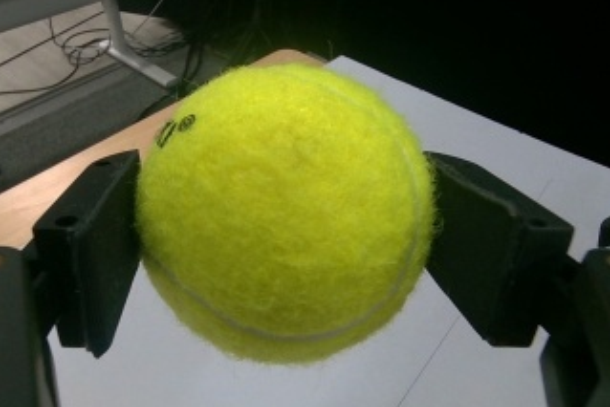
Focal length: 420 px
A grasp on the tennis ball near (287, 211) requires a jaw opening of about 6.8 cm.
